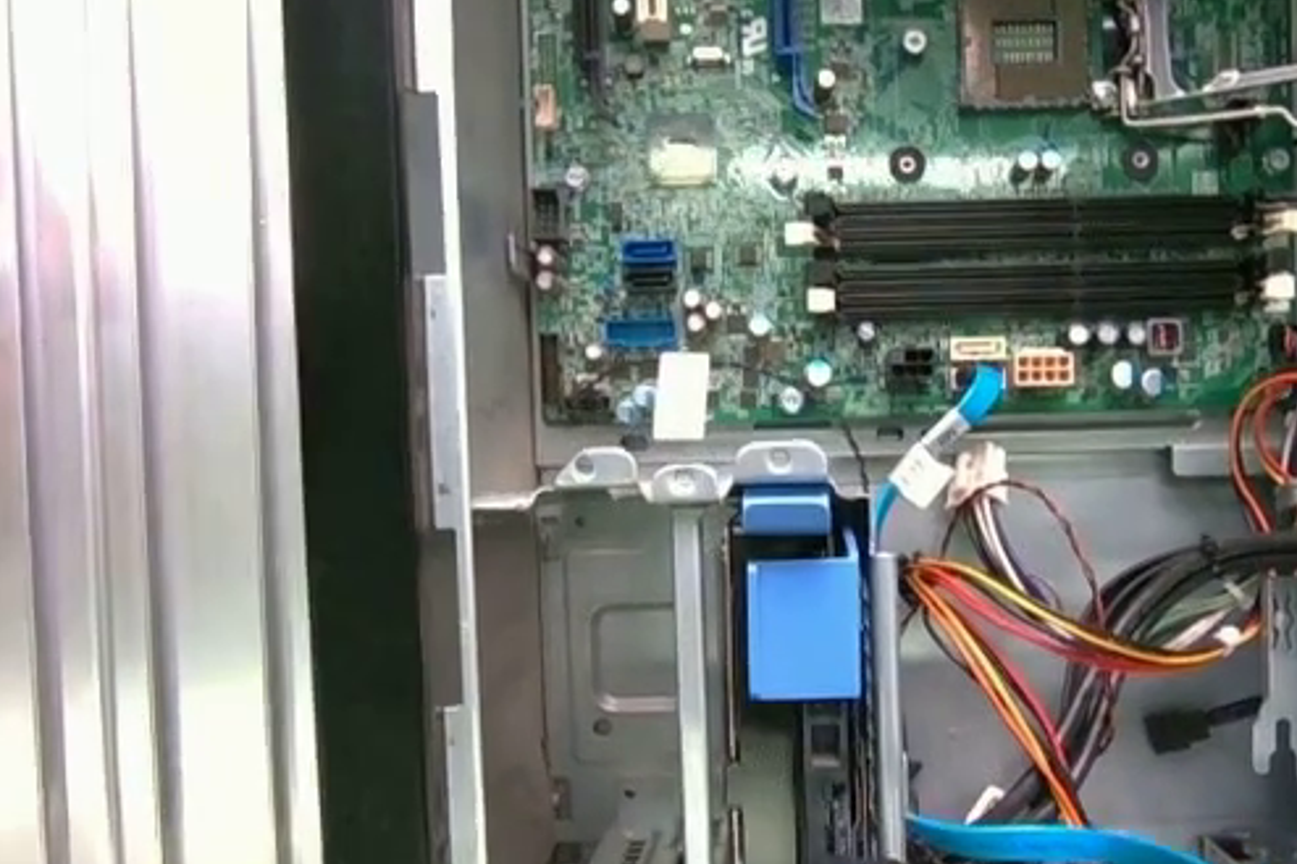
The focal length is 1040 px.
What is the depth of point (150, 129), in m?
0.348
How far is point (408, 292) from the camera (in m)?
0.179
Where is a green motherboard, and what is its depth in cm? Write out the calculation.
Position in the image: (820, 111)
Edge pixels: (533, 146), (1292, 137)
Span in pixels = sqrt((1292 - 533)^2 + (146 - 137)^2) = 759 px
Physical span ≈ 24.5 cm
Distance = focal length * physical span / span in pixels = 1040 * 24.5 / 759 = 33.6 cm
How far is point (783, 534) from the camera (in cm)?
19.6
